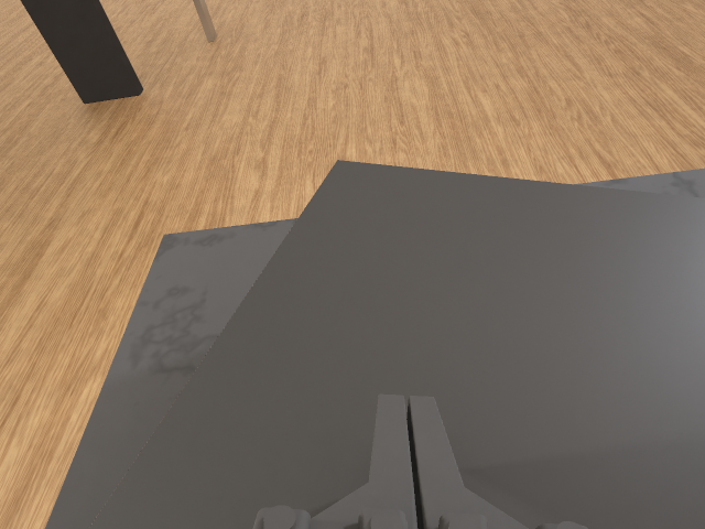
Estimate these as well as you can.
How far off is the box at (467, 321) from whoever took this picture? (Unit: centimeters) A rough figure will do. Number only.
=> 13
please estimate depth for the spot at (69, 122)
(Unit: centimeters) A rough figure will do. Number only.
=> 207
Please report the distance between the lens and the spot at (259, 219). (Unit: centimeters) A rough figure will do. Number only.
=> 138
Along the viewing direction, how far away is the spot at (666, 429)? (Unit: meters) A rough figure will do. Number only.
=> 0.10
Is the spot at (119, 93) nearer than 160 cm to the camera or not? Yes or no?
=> No.
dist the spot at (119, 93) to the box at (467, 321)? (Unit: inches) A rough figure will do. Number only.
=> 96
